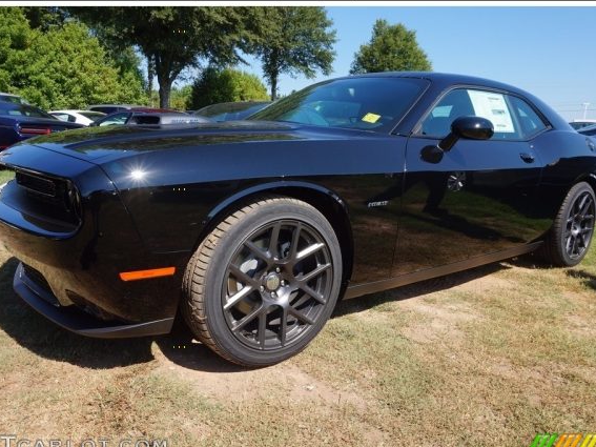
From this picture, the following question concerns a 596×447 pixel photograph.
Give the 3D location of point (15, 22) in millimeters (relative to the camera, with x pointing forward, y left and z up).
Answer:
(19774, 11262, 7994)

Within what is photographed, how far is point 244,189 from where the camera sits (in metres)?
2.01

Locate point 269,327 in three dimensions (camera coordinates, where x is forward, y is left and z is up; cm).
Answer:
(229, 13, -48)

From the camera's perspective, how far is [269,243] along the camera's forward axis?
216 cm

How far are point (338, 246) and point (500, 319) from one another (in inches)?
50.1

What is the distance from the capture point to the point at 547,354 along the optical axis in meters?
2.51

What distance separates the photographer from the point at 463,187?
9.10 ft

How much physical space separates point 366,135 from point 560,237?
2.13 meters

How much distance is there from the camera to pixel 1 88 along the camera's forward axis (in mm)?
19519

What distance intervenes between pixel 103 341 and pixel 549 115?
3450 mm

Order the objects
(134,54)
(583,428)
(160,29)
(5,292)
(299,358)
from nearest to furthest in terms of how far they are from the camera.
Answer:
1. (583,428)
2. (299,358)
3. (5,292)
4. (160,29)
5. (134,54)

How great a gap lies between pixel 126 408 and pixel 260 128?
1.43 m

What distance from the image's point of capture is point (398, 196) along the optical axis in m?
2.48

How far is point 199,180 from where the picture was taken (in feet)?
6.20

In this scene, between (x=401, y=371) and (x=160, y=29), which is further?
(x=160, y=29)

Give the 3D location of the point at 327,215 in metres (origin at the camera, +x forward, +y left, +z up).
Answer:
(2.37, -0.14, 0.04)

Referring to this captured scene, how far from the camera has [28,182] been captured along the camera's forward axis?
2165 mm

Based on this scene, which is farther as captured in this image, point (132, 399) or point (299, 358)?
point (299, 358)

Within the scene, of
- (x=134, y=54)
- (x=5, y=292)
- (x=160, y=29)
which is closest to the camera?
(x=5, y=292)

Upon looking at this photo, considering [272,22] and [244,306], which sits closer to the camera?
[244,306]

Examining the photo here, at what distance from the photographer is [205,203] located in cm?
192

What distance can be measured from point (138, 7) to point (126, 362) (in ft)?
79.4

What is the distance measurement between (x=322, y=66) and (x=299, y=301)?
1623 inches
